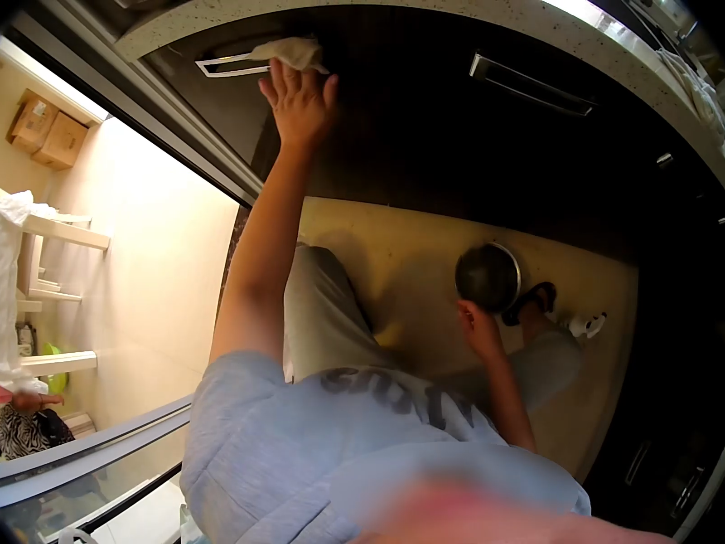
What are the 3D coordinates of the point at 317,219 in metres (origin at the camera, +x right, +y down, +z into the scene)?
(-0.154, -0.181, 0.939)

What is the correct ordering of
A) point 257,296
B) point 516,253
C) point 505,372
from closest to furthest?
point 257,296 < point 505,372 < point 516,253

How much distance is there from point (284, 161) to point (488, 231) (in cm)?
78.4

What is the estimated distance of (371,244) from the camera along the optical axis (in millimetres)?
918

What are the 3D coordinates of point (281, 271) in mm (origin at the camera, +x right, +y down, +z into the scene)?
(-96, -1, 319)

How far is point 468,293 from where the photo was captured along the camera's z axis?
0.832m

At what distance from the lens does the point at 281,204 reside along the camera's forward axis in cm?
31.3

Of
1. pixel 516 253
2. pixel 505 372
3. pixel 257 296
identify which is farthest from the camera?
pixel 516 253

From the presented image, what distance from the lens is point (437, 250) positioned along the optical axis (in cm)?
88.8

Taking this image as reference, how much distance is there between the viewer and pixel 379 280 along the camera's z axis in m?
0.904

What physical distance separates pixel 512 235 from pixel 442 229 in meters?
0.265

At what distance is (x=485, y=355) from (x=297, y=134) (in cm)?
43.9

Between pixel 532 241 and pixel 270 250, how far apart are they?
0.918 m

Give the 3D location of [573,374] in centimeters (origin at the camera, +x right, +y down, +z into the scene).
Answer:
(45.1, 21.3, 43.3)

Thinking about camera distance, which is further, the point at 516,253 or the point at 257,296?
the point at 516,253

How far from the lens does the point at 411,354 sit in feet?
2.905

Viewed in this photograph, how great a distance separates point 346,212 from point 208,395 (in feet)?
2.679

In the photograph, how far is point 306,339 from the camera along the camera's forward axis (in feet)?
1.555

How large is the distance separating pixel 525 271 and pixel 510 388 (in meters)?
0.636

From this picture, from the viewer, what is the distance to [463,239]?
88.4cm

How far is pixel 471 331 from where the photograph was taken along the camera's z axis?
458mm

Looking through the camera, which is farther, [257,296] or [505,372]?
[505,372]
